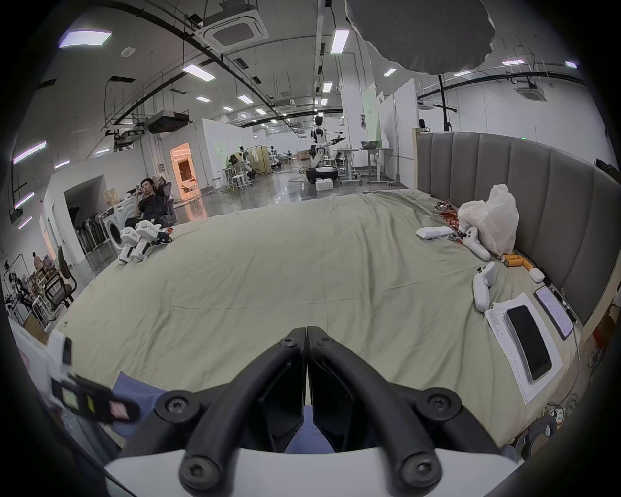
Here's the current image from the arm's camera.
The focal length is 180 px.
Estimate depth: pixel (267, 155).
Its depth is about 605.2 centimeters.
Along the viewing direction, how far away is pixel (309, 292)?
Somewhere near 37.4 centimeters.
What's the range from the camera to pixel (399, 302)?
Estimated at 31.4 centimeters.
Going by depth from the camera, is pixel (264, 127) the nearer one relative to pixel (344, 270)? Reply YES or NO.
NO
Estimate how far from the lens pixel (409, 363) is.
Close to 20.9 centimeters.
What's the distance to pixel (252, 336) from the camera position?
28.9 centimeters or so.
